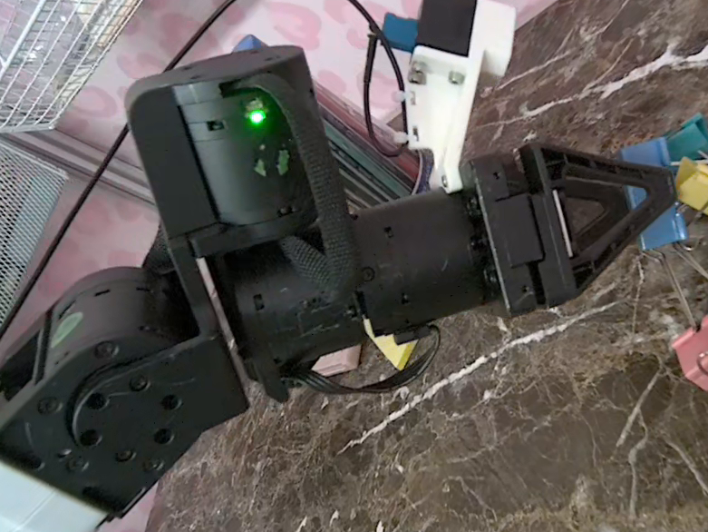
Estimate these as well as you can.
Checking: how far is the point at (74, 270) from the point at (392, 272) in cm? Roughly is fine. -> Estimated: 74 centimeters.
From the camera's point of view, which is nearer: the point at (295, 16) or the point at (392, 272)? -> the point at (392, 272)
Is distance camera to the point at (705, 485) smaller than 10 centimeters? -> No.
Tell me how far into the scene the point at (74, 270) sits, measured from the camera. Answer in cm. Roughly is fine. -> Roughly 90 centimeters.
Distance of the point at (623, 237) from the lens in cm? Roughly is fine. -> About 26 centimeters.
